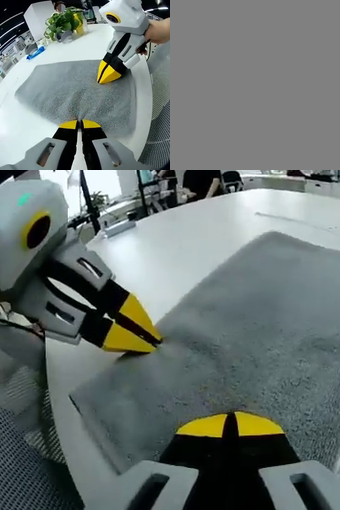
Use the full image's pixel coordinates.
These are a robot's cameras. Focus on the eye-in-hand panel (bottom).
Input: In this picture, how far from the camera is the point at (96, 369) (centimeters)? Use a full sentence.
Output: The range from the camera to the point at (96, 369) is 19.8 centimeters.
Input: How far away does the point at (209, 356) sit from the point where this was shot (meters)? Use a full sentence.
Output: Relative to the camera, the point at (209, 356) sits at a depth of 0.158 meters.
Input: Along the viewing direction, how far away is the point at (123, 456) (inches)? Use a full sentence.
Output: Seen from the camera, the point at (123, 456) lies at a depth of 5.0 inches.
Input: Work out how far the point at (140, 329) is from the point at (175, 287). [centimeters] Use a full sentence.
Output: distance from the point at (140, 329) to the point at (175, 287) is roughly 10.6 centimeters
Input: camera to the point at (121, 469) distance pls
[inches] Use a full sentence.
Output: The range from the camera to the point at (121, 469) is 4.8 inches.
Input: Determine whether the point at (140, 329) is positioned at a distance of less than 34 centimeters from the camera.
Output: yep
